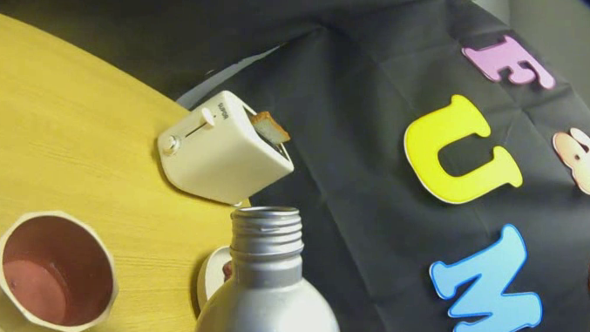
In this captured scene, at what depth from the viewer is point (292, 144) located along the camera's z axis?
2.773 ft

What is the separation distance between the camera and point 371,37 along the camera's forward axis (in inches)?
37.74

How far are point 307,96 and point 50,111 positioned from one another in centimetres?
74.0

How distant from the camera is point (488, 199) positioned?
649mm

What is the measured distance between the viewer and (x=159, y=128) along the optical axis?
50.8 centimetres

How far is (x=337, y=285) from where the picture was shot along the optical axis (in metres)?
0.653

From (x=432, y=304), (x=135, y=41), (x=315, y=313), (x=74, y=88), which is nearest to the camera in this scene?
(x=315, y=313)

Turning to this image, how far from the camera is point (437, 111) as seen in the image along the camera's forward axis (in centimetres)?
78.3

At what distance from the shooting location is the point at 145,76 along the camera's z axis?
0.837 m

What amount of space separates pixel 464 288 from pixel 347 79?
2.565ft

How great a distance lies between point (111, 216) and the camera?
0.907 ft

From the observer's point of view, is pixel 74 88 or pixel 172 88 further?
pixel 172 88

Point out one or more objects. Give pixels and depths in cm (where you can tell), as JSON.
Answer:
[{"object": "toaster", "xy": [222, 150], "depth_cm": 39.8}, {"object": "cup", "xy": [57, 273]}]

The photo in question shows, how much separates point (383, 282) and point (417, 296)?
103 millimetres

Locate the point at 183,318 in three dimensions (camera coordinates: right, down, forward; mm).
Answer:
(-126, 192, 259)

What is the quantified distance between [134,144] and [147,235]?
0.189 meters

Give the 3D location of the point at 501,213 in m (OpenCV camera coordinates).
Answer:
(0.565, 0.108, 0.623)

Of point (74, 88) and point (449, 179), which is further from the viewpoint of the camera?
point (449, 179)
